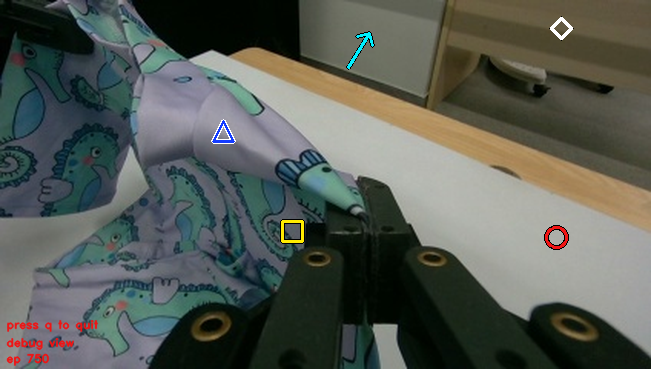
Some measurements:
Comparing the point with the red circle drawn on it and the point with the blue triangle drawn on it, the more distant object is the point with the red circle drawn on it.
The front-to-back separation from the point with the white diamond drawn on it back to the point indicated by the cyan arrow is 42 cm.
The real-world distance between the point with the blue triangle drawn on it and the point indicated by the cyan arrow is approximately 158 cm.
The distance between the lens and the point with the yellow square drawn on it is 16 cm.
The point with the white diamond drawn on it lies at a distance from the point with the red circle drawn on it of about 113 cm.
